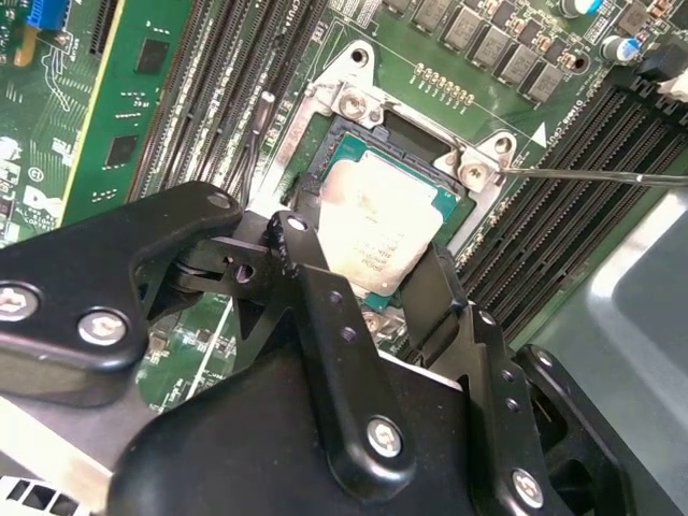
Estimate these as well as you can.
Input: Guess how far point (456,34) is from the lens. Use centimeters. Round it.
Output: 12 centimeters
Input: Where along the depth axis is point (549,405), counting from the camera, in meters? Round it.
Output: 0.10 meters
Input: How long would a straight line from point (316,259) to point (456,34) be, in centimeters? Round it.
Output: 8 centimeters
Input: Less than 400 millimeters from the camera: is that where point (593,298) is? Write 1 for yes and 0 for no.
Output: 1
